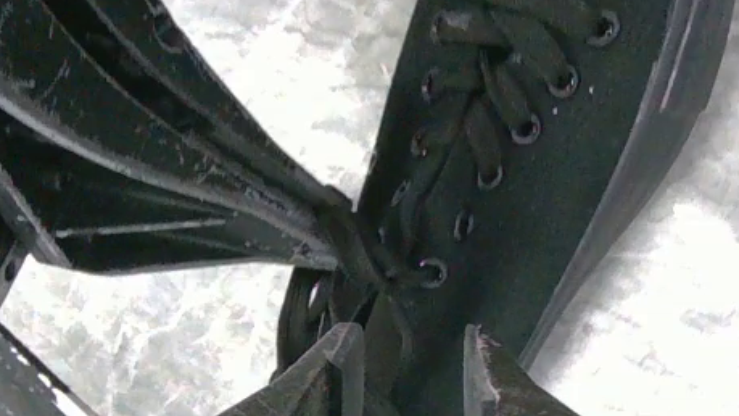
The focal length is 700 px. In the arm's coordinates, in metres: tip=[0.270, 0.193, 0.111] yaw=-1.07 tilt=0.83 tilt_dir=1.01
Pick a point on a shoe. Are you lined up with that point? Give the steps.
Shoe: at (567, 110)
Going straight down, the gripper lands at: (528, 282)
Error right in the image ≈ 0.011 m
Error up in the image ≈ 0.049 m
Image right, in the arm's axes = (cos(yaw), sin(yaw)) = (cos(-1.07), sin(-1.07)) = (0.480, -0.877)
Image up, in the arm's axes = (-sin(yaw), cos(yaw)) = (0.877, 0.480)
Move = error right * image right + error up * image up = 0.011 * (0.480, -0.877) + 0.049 * (0.877, 0.480) = (0.048, 0.014) m
New position = tip + move = (0.270, 0.193) + (0.048, 0.014) = (0.318, 0.207) m
Distance to move = sqrt(0.048^2 + 0.014^2) = 0.050 m
Lined up (within 0.02 m)? 0.050 >= 0.02, so no
